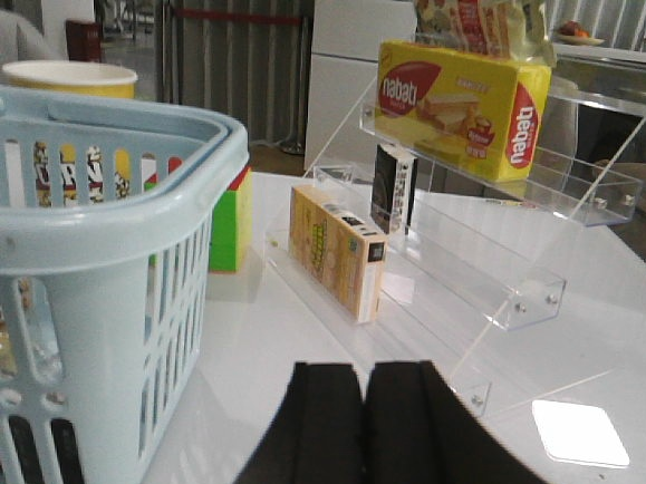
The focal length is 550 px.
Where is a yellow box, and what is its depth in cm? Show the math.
Position in the image: (466, 108)
Endpoints: (448, 163), (467, 53)
Size in pixels = √((467 - 448)² + (163 - 53)²) = 112 px
Actual size ≈ 9.3 cm
Distance = focal length · actual size / size in pixels = 550 · 9.3 / 112 = 45.7 cm
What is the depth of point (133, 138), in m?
0.389
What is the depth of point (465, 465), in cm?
7.8
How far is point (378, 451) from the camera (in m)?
0.087
